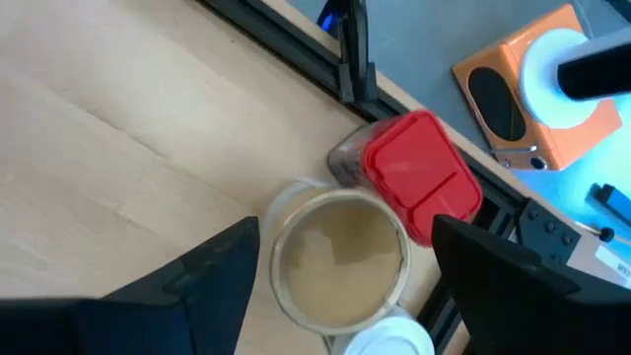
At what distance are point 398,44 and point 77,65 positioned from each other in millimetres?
1125

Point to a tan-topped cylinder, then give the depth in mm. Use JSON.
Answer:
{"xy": [339, 257], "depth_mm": 131}

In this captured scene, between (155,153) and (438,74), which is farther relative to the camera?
(438,74)

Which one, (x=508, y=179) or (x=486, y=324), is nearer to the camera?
(x=486, y=324)

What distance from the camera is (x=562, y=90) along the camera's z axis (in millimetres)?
953

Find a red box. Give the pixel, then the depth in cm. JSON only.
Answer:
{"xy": [422, 187], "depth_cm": 16.5}

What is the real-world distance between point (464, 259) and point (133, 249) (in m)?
0.211

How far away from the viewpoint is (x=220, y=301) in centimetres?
7.2

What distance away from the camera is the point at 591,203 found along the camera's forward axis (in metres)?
1.348

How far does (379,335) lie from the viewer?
0.445 feet

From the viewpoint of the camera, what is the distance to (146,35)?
0.213m

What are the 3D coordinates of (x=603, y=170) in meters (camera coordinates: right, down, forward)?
(1.238, -0.032, 1.353)

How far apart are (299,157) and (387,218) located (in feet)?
0.384

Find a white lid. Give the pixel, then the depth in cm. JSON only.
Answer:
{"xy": [384, 339], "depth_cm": 13.7}

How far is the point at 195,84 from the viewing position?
0.220 meters

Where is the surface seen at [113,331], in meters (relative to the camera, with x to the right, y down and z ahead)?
(-0.025, 0.019, 0.039)

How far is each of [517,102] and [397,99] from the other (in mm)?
974

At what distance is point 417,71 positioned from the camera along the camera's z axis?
3.818 feet

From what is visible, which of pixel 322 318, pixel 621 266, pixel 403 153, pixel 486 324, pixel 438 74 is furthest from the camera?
pixel 438 74

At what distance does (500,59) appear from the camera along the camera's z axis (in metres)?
0.981
